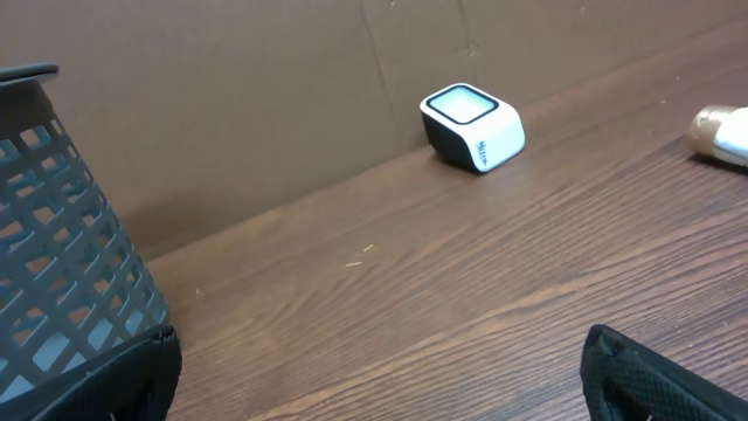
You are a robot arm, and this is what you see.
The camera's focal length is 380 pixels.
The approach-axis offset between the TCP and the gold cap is 0.288m.
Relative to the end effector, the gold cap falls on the right.
